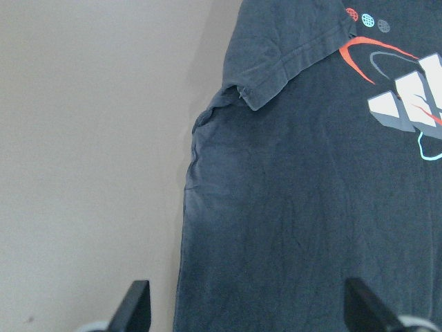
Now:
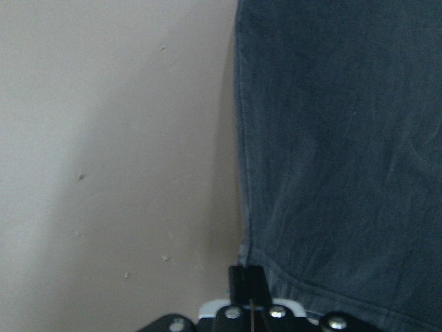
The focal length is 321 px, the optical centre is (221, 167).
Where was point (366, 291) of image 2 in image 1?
out of view
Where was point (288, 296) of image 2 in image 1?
out of view
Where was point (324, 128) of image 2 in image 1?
out of view
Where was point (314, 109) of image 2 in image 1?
out of view
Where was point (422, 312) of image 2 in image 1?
out of view
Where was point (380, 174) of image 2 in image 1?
out of view
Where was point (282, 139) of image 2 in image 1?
out of view
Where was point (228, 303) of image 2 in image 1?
on the gripper
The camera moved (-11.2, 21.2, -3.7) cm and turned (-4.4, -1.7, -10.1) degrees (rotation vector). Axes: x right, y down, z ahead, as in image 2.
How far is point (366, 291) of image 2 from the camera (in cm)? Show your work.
Match in image 1: out of view, so can't triangulate
Depth ≈ 20.5 cm
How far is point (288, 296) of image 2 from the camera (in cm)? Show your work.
Match in image 1: out of view, so can't triangulate
Depth ≈ 19.2 cm
